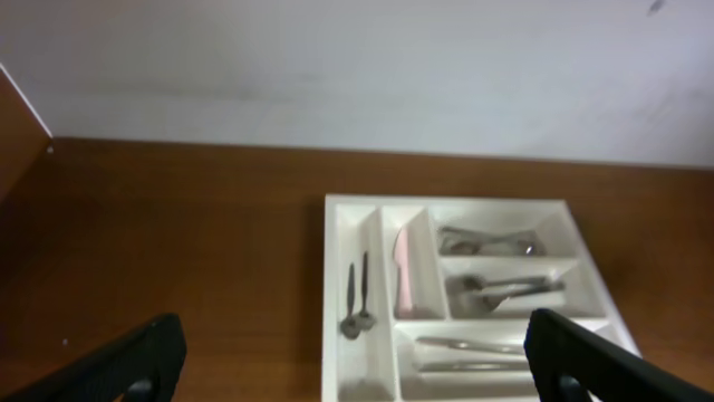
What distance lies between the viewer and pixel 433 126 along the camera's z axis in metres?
0.719

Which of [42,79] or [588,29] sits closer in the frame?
[588,29]

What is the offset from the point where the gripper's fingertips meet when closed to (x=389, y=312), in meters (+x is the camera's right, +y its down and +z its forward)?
(0.045, 0.119, 0.408)

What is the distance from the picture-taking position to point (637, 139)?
2.477 ft

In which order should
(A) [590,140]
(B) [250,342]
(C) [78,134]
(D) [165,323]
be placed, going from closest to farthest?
(D) [165,323]
(B) [250,342]
(C) [78,134]
(A) [590,140]

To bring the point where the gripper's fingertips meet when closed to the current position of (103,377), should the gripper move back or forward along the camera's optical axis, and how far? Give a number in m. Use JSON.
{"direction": "back", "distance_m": 0.029}

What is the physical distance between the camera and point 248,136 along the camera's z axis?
0.723 meters

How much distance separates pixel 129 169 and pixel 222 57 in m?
0.284

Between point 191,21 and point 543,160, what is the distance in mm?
731

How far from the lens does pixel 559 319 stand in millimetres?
83

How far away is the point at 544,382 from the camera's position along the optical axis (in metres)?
0.087

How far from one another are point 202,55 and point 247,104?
109 mm

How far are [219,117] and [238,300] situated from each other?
34.9 centimetres

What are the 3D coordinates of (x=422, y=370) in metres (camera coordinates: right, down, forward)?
(0.089, 0.233, 0.499)

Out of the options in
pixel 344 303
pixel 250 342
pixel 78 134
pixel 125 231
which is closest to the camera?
pixel 250 342

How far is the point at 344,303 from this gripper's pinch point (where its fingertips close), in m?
0.475

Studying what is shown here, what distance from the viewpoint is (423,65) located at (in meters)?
0.615

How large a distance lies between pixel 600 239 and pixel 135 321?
0.794 meters

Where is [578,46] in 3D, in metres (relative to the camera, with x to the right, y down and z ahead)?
(0.365, -0.258, 0.595)

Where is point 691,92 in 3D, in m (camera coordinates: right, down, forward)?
(0.623, -0.205, 0.671)

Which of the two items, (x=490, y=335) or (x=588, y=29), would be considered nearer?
(x=490, y=335)

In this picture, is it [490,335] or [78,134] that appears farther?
[78,134]

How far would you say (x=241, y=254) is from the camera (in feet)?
1.935

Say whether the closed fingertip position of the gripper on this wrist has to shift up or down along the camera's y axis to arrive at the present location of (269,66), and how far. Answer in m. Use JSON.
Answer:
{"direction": "up", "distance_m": 0.262}

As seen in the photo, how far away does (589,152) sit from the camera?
782mm

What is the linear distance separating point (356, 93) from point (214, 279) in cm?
39.6

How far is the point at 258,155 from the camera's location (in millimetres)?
726
